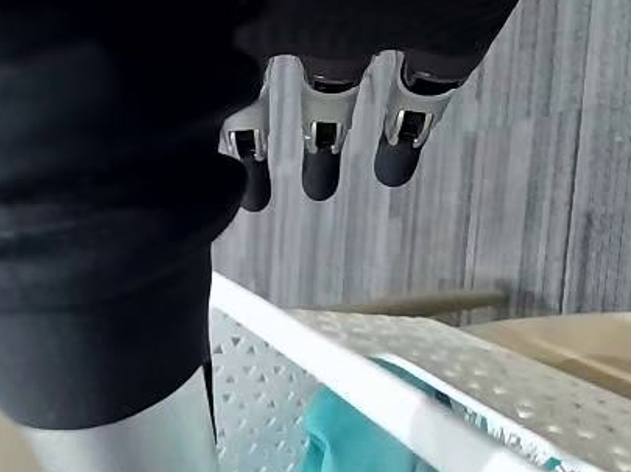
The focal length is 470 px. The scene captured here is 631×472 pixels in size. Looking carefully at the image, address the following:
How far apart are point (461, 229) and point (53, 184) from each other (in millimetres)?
747

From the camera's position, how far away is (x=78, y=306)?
5.2cm

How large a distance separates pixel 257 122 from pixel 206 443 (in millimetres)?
100

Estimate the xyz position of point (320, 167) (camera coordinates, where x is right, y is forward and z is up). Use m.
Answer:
(0.002, 0.178, 0.026)

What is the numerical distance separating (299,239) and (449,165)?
1.455 ft

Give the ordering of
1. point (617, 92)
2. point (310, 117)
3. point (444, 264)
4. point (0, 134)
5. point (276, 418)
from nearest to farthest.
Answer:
point (0, 134), point (310, 117), point (276, 418), point (617, 92), point (444, 264)

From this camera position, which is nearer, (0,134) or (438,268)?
(0,134)

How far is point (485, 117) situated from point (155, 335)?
0.744 metres

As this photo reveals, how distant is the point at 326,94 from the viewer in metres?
0.141

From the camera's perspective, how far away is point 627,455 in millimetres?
169

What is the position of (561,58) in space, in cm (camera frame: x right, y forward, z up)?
(32.2, 63.5, 23.3)

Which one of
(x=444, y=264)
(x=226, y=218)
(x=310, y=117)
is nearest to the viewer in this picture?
(x=226, y=218)

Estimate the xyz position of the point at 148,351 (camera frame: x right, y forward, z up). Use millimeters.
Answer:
(-21, 59, -15)

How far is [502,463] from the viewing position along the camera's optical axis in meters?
0.146

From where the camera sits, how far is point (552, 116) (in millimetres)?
641

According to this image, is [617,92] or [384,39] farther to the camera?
[617,92]

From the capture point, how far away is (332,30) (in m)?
0.073

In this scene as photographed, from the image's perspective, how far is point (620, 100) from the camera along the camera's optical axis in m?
0.574

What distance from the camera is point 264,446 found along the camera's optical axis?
10.26 inches

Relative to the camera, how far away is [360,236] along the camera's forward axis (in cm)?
93.9

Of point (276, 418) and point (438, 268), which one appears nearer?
point (276, 418)

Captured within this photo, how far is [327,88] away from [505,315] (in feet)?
2.040

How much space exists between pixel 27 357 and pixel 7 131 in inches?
1.06
